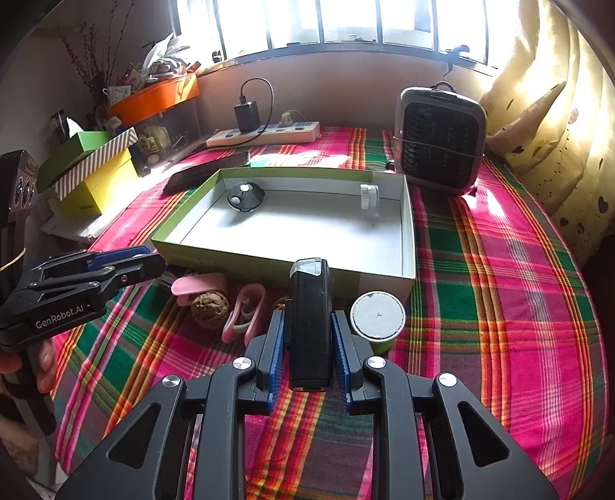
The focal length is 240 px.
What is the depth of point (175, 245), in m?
0.19
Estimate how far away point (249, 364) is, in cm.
7.7
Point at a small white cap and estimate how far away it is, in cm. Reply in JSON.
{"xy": [369, 196], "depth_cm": 23.2}
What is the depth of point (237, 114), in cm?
42.8
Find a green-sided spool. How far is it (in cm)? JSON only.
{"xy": [379, 321], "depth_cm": 13.1}
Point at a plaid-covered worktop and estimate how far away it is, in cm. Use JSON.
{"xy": [500, 269], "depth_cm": 17.7}
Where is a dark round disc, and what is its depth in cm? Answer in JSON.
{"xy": [245, 197], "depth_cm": 26.5}
